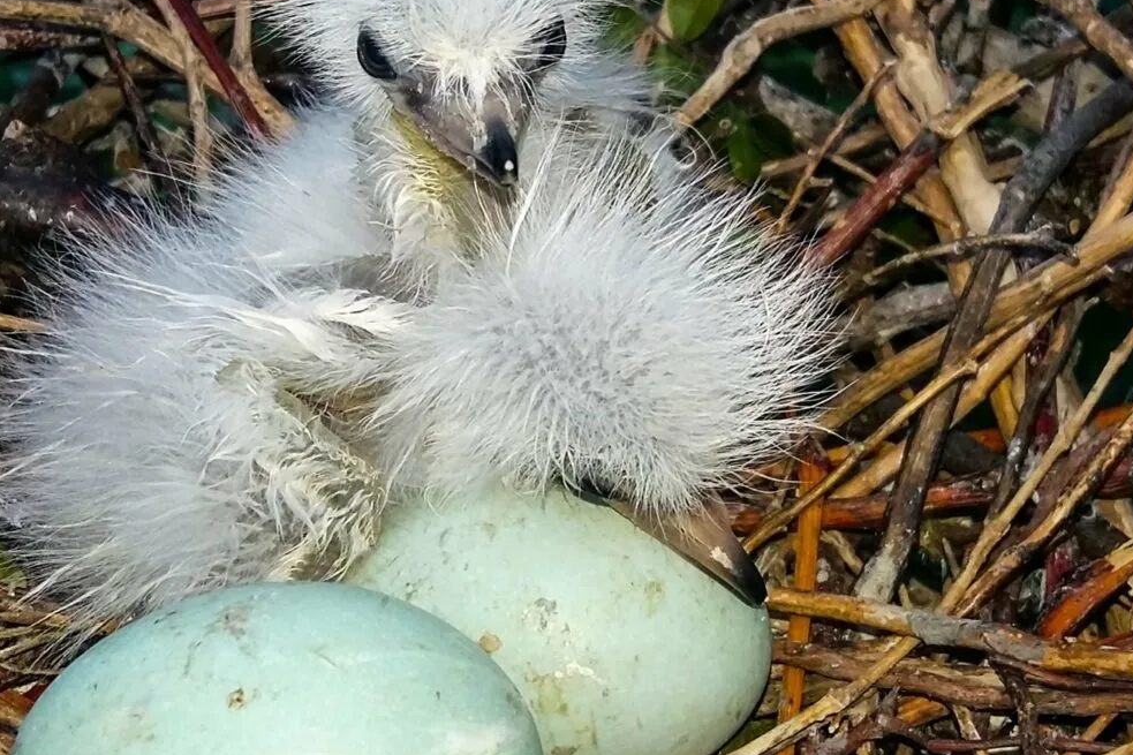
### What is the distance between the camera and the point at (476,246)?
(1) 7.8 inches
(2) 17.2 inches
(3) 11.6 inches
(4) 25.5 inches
(3)

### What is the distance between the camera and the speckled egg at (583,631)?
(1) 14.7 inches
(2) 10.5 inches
(2)

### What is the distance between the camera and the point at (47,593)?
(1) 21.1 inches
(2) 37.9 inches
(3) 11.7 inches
(3)

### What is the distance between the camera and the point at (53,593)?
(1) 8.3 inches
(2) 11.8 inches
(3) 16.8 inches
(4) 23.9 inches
(2)

